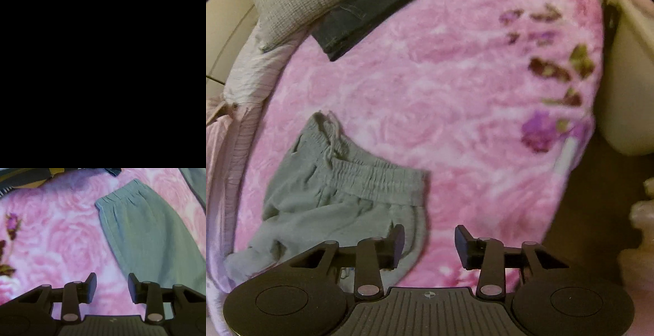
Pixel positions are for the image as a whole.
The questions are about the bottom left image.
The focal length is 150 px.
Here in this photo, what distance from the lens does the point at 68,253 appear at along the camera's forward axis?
0.836 feet

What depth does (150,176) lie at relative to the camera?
34.0cm

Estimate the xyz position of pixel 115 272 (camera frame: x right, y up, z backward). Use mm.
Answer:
(22, -38, -262)

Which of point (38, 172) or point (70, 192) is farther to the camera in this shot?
point (70, 192)

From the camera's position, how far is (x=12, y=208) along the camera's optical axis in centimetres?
25.0

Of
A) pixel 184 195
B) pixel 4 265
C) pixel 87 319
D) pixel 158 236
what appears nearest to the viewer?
pixel 87 319

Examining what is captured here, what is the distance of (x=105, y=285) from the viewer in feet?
0.829

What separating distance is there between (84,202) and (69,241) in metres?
0.089

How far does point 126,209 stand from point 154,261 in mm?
121

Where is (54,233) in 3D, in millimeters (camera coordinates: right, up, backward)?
(-90, 32, -258)

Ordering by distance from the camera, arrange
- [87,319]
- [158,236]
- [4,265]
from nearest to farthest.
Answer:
1. [87,319]
2. [4,265]
3. [158,236]

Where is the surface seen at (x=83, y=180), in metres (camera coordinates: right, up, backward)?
(-0.047, 0.157, -0.298)

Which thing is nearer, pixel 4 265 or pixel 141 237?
pixel 4 265

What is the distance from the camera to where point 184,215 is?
0.332m

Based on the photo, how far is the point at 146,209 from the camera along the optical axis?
0.965 ft

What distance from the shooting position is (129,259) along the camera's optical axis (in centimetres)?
27.2

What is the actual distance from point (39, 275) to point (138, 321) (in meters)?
0.214

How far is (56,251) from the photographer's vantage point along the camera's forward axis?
25.1 centimetres

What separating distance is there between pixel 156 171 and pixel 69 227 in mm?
292

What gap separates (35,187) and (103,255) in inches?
7.81

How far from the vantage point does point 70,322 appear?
0.205 ft

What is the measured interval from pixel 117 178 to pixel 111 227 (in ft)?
0.437

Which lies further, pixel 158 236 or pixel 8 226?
pixel 158 236
